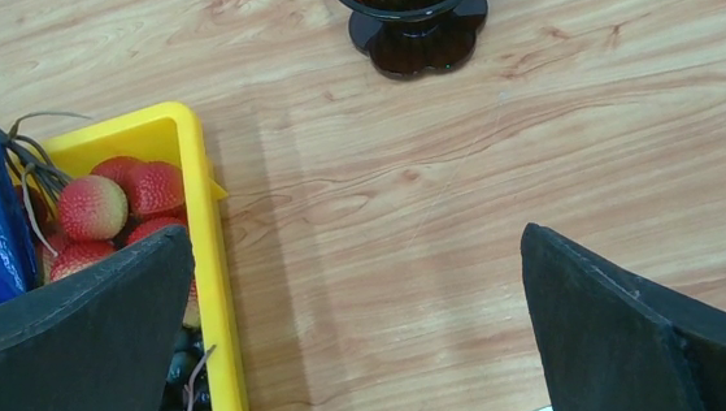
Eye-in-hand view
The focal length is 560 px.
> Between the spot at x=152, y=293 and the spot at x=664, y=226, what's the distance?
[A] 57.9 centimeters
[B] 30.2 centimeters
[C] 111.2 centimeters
B
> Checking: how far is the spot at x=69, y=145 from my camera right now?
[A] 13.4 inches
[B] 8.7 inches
A
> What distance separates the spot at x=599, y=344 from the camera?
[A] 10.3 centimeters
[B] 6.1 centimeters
A
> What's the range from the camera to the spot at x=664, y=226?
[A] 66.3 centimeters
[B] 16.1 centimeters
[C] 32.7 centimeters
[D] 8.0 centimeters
C
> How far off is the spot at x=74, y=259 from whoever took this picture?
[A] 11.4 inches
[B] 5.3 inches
A
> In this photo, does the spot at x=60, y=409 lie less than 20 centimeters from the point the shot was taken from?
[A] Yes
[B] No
A
